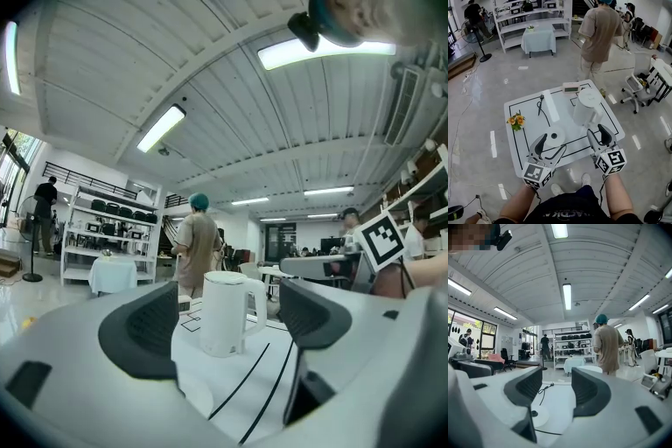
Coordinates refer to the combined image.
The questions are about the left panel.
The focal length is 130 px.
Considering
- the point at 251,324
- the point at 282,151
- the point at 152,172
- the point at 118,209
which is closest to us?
the point at 251,324

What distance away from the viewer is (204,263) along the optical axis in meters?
1.216

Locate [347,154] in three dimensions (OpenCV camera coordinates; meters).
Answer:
(2.291, -1.307, 1.706)

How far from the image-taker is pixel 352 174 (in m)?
2.183

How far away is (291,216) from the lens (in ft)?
15.759

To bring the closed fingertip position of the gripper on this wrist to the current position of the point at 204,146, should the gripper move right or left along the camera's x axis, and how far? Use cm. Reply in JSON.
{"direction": "left", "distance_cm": 39.4}

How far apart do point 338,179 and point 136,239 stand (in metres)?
5.006

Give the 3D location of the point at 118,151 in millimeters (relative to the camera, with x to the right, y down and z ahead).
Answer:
(-2132, -1439, 2051)

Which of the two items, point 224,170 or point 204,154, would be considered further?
point 224,170

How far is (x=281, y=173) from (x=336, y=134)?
1.495m

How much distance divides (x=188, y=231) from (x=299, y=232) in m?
5.114

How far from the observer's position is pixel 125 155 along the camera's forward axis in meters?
2.449

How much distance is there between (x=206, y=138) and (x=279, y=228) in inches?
173.61

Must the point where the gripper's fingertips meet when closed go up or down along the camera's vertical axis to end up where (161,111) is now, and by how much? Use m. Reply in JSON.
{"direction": "up", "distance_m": 1.656}

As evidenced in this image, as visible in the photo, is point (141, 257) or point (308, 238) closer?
point (141, 257)

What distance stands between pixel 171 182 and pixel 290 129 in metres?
3.297

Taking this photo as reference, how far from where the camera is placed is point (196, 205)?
1299 millimetres

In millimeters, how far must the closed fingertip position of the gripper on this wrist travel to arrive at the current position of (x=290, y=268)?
129

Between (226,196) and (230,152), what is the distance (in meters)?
2.221

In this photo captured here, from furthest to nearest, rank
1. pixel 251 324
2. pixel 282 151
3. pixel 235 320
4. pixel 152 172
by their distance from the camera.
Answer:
pixel 152 172 → pixel 282 151 → pixel 251 324 → pixel 235 320

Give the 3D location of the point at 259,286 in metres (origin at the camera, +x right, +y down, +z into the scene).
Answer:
(0.092, 0.167, 0.324)

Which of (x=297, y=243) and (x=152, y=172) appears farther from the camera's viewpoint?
(x=297, y=243)

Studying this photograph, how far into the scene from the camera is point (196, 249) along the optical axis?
3.791 feet

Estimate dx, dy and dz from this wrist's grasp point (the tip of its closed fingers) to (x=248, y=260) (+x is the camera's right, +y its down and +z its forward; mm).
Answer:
(917, 1380, 4900)

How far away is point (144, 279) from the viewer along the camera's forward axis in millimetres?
2706

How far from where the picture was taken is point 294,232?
488.8cm

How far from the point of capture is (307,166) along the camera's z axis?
2.366 meters
